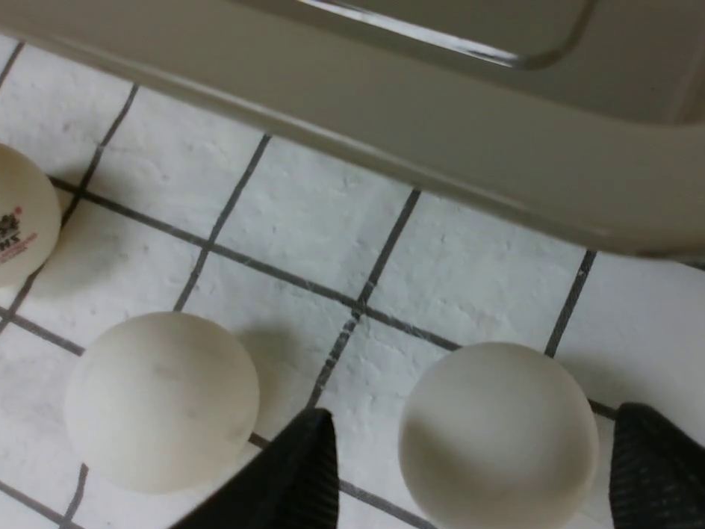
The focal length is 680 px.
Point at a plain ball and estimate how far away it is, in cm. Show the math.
Position in the image: (160, 406)
Edges: (72, 377), (252, 428)
Size in the image = sqrt((252 - 72)^2 + (428 - 377)^2) = 187 px
Actual size ≈ 3.9 cm
Distance = focal length * actual size / size in the image = 680 * 3.9 / 187 = 14.2 cm
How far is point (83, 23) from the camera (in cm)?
9.3
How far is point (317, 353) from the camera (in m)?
0.170
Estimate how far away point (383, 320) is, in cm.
16.9
